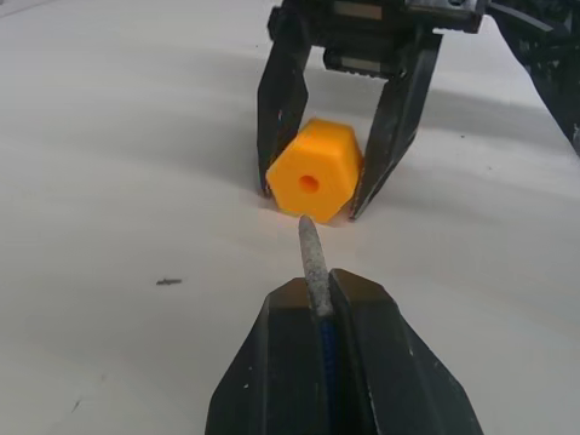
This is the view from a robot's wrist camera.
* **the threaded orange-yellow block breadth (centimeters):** 4.3
